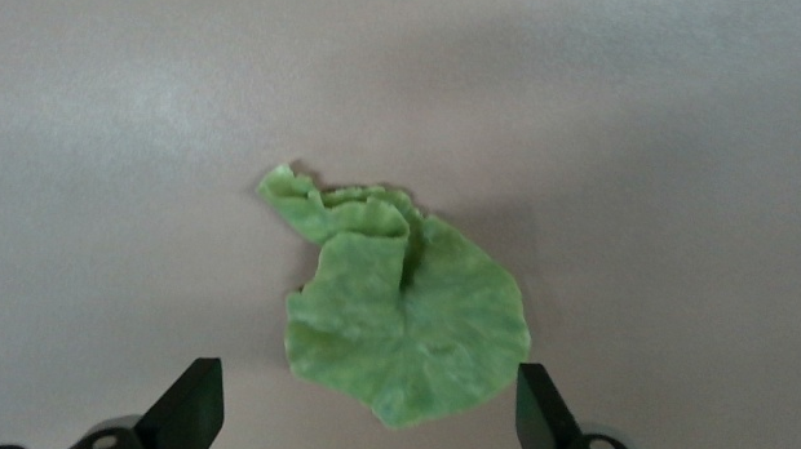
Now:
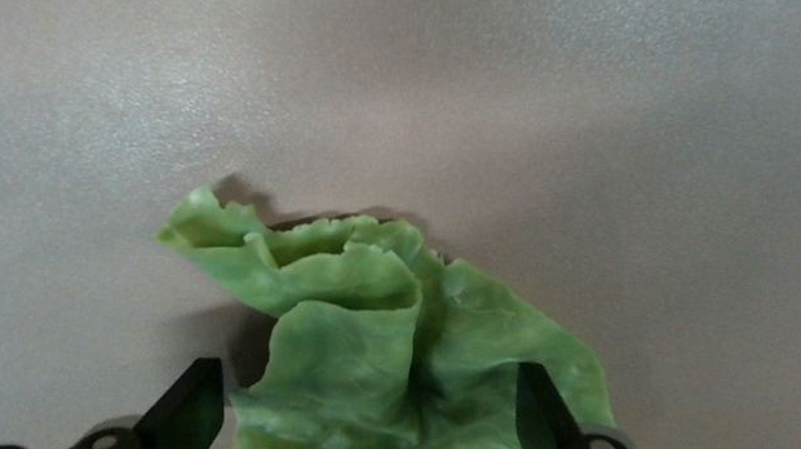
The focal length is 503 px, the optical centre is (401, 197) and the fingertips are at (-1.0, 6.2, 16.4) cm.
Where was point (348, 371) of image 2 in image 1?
[364, 278]
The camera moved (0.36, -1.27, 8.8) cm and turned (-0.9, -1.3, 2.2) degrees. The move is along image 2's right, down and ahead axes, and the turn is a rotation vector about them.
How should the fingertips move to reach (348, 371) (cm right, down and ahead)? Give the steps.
Match in image 1: (364, 278)
Lens distortion: small
Corrected for the turn = (364, 278) rotated by (0.9, 1.3, -2.2) degrees = (379, 271)
Parallax in y = 271 − 371 = -100 px
Pixels from centre = 271 − 197 = 74 px
Depth = (focal length × move down − pixels from centre × move ahead) / parallax = (503 × (-1.27) − 74 × 8.8) / (-100) = (-638.81 − 651.2) / (-100) = -1290.01 / (-100) = 12.9 cm
Right of the camera = (x − centre x) × depth / focal length = (348 − 401) × 12.9 / 503 = -1.4 cm
Down from the camera = (y − centre y) × depth / focal length = (371 − 197) × 12.9 / 503 = 4.5 cm
Offset = (right, down, depth) − fingertips = (-1.4, 4.5, 12.9) − (-1.0, 6.2, 16.4) = (-0.4, -1.7, -3.5) cm
Would the fingertips close on that exact spot? no
